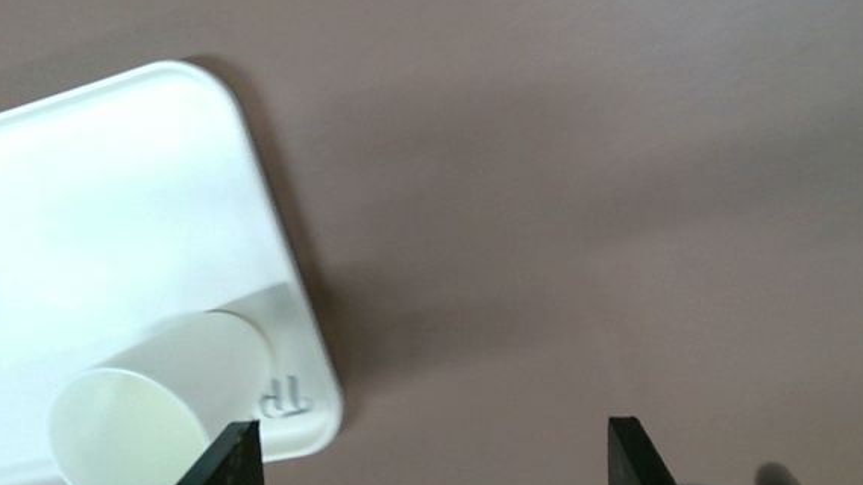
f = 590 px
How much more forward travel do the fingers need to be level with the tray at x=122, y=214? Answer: 14.9 cm
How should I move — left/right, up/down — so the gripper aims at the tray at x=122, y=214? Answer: Left: 17.2 cm and up: 4.3 cm
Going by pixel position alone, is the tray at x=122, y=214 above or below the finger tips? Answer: Above
